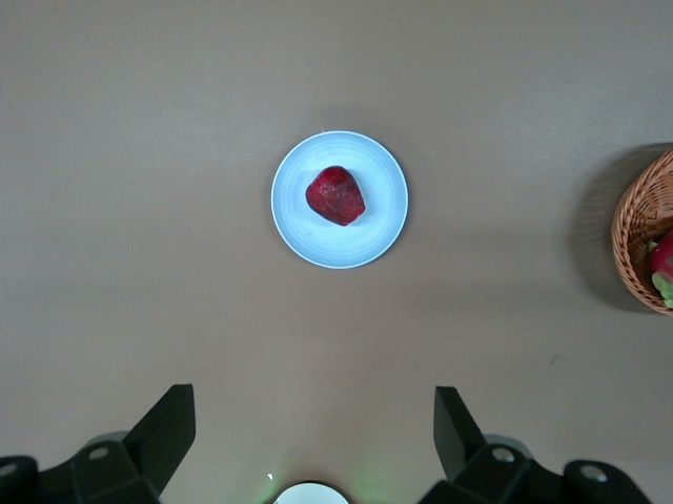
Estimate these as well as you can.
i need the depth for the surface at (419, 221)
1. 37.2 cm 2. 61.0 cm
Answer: 2. 61.0 cm
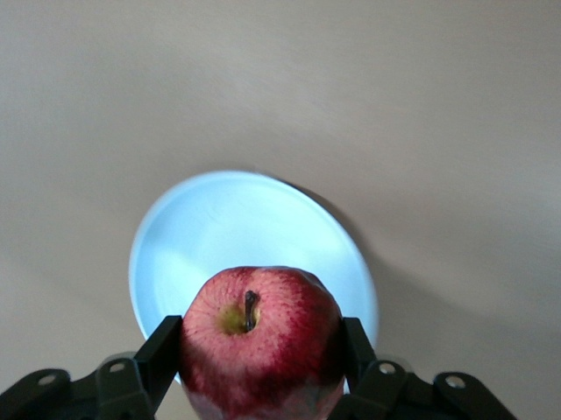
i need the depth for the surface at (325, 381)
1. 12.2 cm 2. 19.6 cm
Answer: 1. 12.2 cm
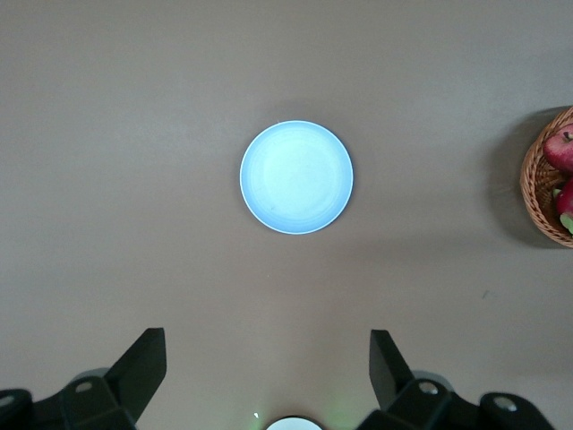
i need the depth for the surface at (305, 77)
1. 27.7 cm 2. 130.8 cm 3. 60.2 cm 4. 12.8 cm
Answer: 3. 60.2 cm
